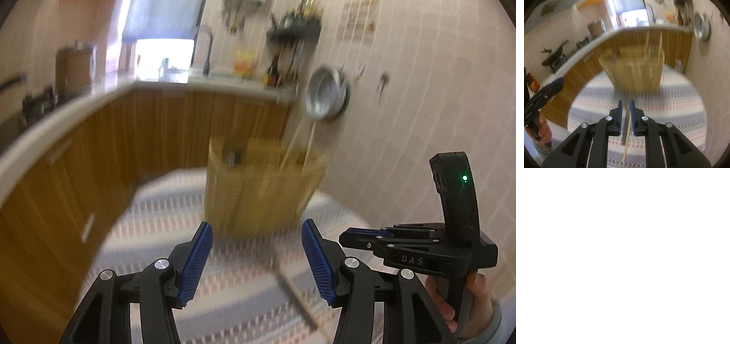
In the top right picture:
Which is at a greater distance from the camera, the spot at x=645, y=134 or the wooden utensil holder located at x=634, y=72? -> The wooden utensil holder located at x=634, y=72.
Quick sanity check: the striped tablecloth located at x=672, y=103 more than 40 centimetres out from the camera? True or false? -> False.
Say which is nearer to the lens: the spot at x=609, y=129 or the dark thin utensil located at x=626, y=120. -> The spot at x=609, y=129.
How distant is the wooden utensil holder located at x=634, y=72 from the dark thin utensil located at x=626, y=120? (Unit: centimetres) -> 15.4 centimetres.
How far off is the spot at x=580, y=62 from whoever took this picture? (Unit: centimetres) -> 60.1 centimetres.
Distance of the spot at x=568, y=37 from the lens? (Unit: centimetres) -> 79.6 centimetres.
